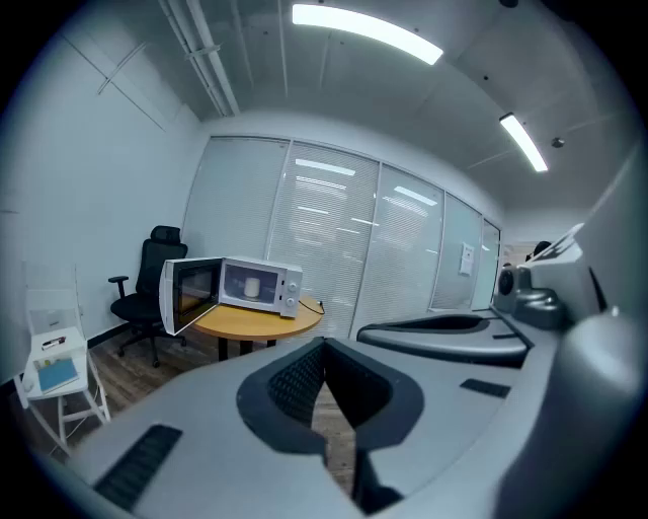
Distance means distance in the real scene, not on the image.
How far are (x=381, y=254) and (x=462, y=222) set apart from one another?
1646 mm

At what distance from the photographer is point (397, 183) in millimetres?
1750

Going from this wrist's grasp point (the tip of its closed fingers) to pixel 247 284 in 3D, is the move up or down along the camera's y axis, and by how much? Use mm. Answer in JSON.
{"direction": "down", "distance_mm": 79}

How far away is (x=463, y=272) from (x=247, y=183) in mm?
3326

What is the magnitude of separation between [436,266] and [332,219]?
1612 mm

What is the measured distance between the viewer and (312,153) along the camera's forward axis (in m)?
1.594

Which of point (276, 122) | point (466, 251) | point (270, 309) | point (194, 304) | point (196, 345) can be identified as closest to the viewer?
point (194, 304)

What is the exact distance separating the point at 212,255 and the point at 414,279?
2.502 m

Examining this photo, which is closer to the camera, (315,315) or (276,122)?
(315,315)

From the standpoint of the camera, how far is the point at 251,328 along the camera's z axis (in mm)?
597

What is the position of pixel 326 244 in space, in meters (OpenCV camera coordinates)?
(0.027, -0.175, 1.667)

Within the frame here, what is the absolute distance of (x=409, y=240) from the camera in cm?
180.2

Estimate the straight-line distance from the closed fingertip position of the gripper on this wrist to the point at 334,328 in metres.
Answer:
1.791

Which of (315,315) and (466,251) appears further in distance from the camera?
(466,251)

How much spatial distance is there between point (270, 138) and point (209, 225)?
1276 mm

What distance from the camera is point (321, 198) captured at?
1634mm

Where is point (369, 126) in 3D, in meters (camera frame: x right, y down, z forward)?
(0.619, -1.855, 1.661)

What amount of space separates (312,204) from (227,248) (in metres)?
1.071

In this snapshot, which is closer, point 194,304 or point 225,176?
point 194,304

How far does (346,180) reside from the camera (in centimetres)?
166.2

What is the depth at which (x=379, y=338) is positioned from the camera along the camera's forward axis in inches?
3.69

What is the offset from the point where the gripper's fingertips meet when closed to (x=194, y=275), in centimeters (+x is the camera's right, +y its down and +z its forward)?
(-50.7, 0.3, 37.8)

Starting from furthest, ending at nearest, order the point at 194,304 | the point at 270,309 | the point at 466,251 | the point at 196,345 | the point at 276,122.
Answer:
the point at 466,251, the point at 276,122, the point at 196,345, the point at 270,309, the point at 194,304

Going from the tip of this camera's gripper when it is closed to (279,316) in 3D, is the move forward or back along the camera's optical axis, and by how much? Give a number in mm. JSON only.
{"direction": "forward", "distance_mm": 665}

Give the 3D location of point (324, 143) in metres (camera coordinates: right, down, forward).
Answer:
(0.005, -1.425, 1.591)

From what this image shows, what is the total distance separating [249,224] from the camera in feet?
5.107

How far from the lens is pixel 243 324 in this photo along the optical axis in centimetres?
61.0
